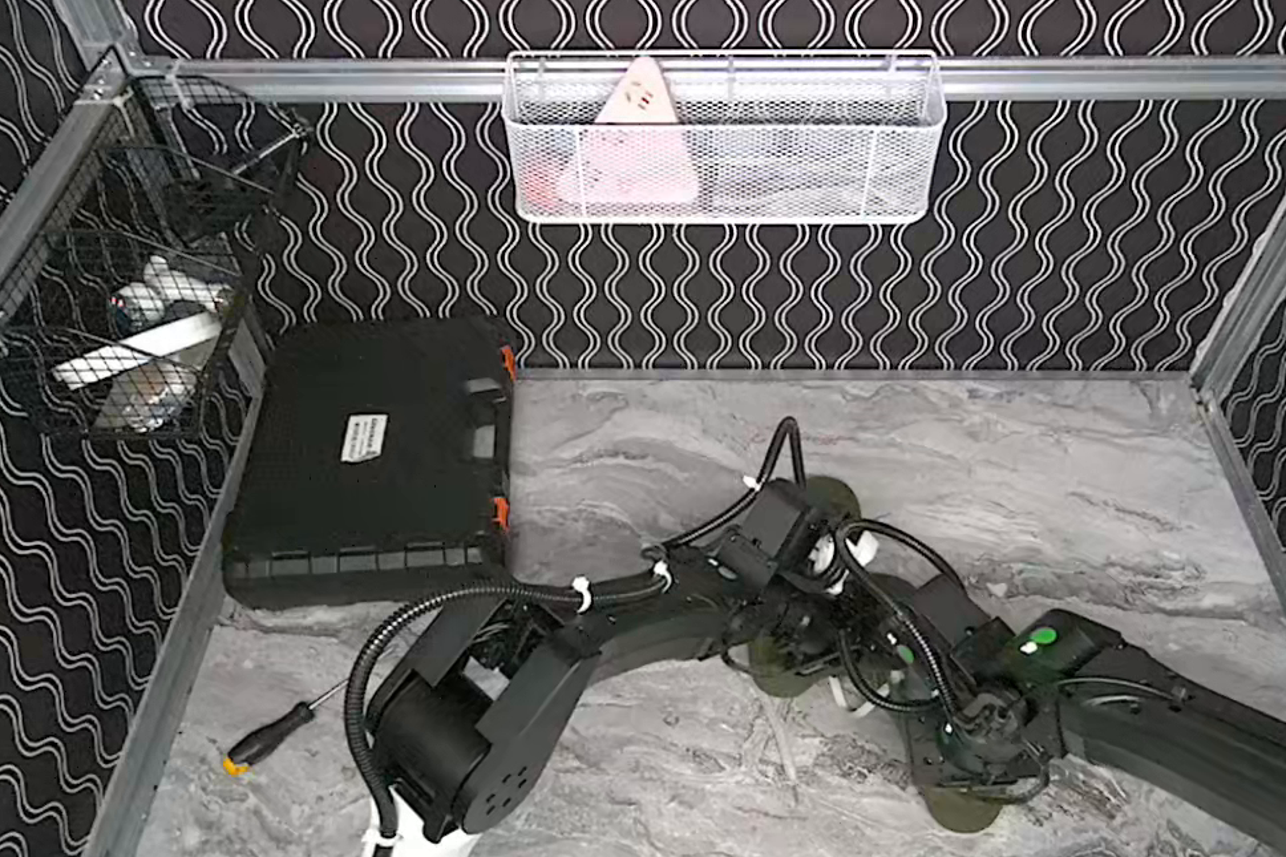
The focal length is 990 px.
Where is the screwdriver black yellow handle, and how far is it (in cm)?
(238, 763), 90.5 cm
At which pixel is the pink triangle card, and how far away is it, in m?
(629, 156), 0.884 m
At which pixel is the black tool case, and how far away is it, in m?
(380, 460), 1.059 m
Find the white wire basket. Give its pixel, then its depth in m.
(573, 164), 0.894 m
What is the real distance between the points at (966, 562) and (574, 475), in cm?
44.5
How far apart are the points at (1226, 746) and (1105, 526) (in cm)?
61.6
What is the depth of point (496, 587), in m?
0.58
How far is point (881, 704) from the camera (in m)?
0.75
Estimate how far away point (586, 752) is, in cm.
93.0
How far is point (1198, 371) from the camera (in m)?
1.26
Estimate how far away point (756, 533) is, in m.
0.79
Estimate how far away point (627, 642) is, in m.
0.63
